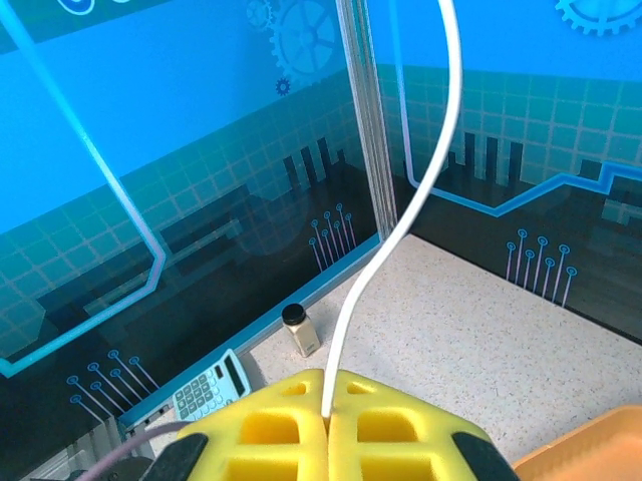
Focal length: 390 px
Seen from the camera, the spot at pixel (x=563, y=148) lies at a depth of 566 mm.
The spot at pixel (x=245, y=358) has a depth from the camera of 781 mm.
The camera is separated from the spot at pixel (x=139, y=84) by 561 mm.
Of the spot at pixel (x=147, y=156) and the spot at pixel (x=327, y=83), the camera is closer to the spot at pixel (x=147, y=156).
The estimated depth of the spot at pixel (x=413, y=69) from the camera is 702 mm.
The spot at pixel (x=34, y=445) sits 674 mm from the camera.
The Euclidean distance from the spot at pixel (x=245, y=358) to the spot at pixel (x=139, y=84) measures 519 mm.
